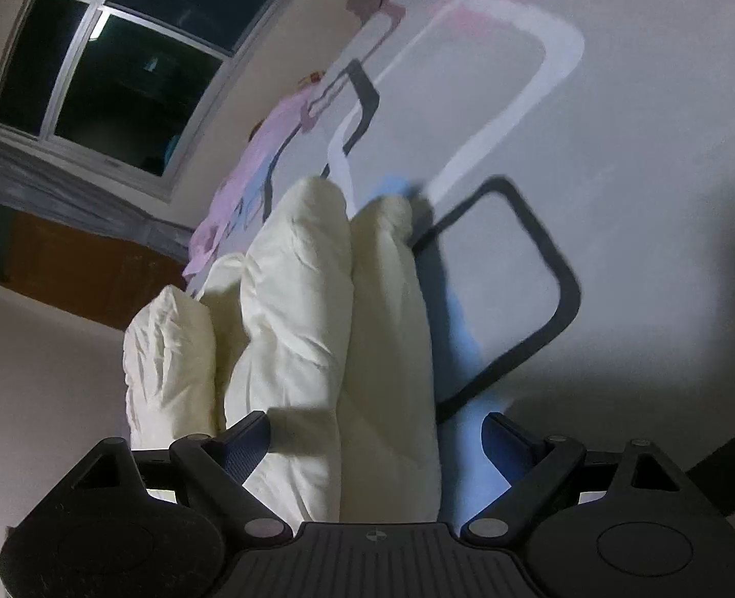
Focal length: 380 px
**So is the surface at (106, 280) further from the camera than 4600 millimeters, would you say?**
Nope.

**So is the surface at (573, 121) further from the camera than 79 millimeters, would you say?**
Yep.

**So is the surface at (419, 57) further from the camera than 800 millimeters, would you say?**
Nope.

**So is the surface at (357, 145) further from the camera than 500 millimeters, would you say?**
Nope.

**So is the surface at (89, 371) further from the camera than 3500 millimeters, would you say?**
Nope.

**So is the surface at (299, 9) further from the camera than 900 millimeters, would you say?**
Yep.

